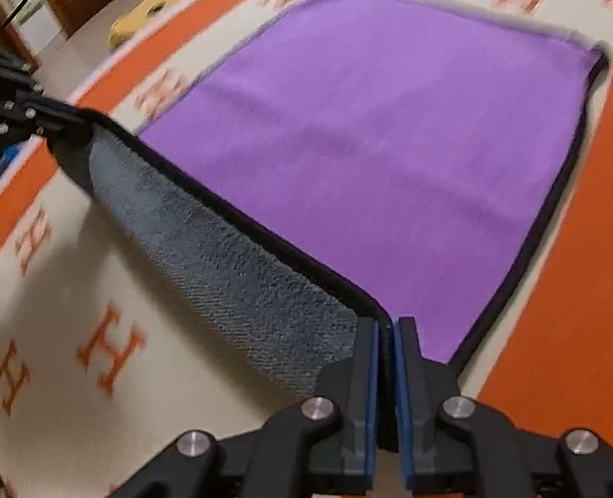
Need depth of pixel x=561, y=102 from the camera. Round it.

About 22 centimeters.

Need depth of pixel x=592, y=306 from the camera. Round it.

About 17 centimeters.

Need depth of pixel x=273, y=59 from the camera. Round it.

About 30 centimeters.

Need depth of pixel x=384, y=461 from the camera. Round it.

About 16 centimeters.

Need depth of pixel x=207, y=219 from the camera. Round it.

About 17 centimeters.

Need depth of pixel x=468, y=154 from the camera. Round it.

About 22 centimeters.

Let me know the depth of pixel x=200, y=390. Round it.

Maybe 20 centimeters.

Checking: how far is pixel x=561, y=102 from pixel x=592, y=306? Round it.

14 centimeters

